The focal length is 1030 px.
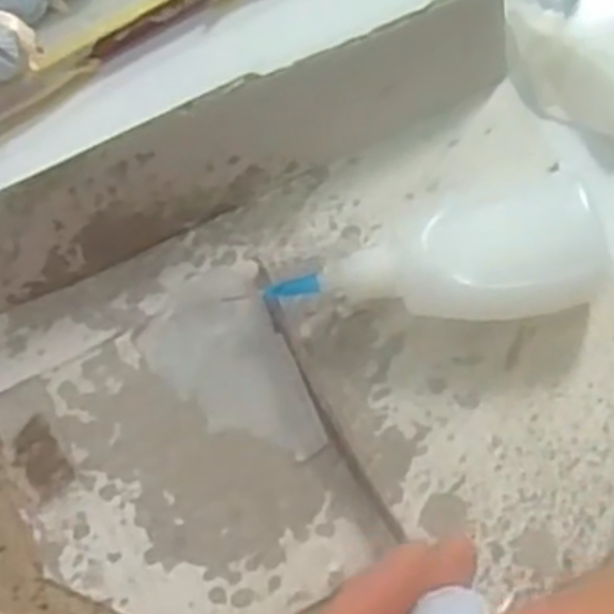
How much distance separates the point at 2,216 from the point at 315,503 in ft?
0.409

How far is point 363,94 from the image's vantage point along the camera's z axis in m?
0.331

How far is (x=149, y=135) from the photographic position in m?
0.305

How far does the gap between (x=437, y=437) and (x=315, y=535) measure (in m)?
0.048

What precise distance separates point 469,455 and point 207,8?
0.182 m

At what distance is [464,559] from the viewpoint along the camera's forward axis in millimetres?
257

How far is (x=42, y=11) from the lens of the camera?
0.360 meters

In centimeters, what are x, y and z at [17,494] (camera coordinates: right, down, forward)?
(-8.5, 5.5, 32.1)

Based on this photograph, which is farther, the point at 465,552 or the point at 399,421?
the point at 399,421

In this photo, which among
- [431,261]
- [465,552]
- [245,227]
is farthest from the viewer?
[245,227]

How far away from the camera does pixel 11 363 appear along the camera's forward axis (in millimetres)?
334

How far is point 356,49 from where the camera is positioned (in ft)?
1.036

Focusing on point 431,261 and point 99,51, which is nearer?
point 431,261

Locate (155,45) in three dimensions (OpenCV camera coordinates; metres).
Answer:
(-0.054, -0.093, 0.367)

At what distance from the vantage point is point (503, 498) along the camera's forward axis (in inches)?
12.46

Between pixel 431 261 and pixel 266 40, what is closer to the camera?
pixel 431 261

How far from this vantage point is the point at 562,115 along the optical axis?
352 millimetres

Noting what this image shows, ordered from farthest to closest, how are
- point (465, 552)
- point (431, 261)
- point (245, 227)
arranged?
point (245, 227) > point (431, 261) > point (465, 552)

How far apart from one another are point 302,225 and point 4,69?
0.361 feet

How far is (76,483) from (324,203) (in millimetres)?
117

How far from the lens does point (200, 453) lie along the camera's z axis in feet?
1.064

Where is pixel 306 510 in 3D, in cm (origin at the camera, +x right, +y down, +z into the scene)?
(0.0, 6.1, 31.6)

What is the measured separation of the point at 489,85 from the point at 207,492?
165mm
